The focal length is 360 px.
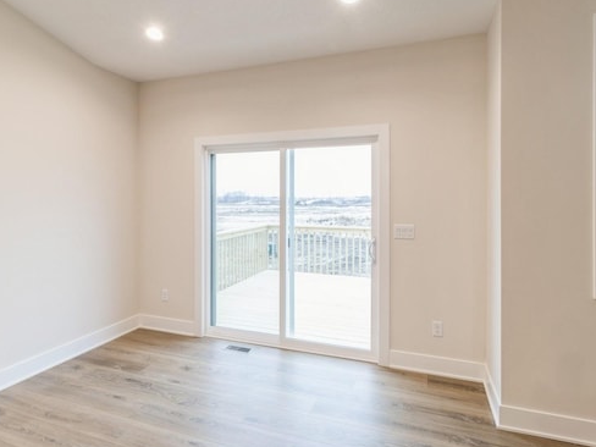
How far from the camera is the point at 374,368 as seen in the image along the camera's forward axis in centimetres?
307

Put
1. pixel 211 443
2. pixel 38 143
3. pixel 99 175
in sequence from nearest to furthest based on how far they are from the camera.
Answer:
pixel 211 443, pixel 38 143, pixel 99 175

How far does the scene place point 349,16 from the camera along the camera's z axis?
258 cm

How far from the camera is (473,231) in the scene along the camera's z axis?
9.43 ft

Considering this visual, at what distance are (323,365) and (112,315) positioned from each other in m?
2.24

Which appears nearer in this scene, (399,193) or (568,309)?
(568,309)

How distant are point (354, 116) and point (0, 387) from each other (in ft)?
11.6

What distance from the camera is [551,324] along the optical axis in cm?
221

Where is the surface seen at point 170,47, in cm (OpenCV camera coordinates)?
(-113, -156, 307)

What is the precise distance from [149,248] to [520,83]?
3.68 m

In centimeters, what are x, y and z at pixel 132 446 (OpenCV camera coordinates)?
(-96, 128, 205)

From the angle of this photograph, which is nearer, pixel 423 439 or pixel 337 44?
pixel 423 439

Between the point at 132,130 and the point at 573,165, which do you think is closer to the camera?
the point at 573,165

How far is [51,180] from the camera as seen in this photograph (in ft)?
9.92

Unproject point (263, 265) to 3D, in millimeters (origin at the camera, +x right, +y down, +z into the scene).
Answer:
(-361, 429, 3645)

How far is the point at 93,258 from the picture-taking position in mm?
3462

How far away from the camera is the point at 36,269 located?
2.92 m

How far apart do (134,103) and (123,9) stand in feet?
4.57

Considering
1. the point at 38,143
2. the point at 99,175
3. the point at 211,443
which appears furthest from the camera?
the point at 99,175

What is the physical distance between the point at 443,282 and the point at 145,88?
3610mm

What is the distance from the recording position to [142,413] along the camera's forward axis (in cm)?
237

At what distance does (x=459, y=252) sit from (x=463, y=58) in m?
1.54

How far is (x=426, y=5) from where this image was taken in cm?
243
